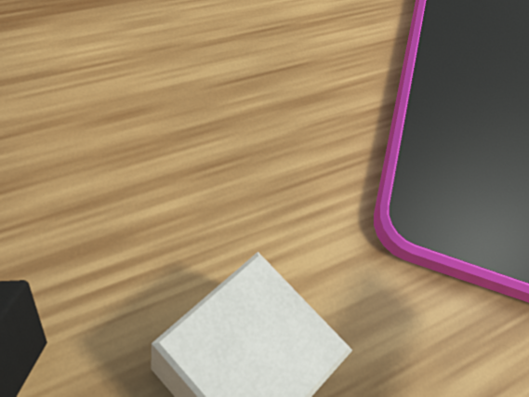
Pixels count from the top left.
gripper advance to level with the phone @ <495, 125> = 0.07 metres.
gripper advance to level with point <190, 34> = 0.09 metres.
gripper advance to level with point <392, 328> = 0.02 metres.
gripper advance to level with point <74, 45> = 0.07 metres.
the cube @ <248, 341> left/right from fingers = 0.01 metres to the left.
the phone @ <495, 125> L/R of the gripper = Right.
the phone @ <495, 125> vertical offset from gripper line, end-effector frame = 0.01 metres up.
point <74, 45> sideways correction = 0.07 metres to the left.
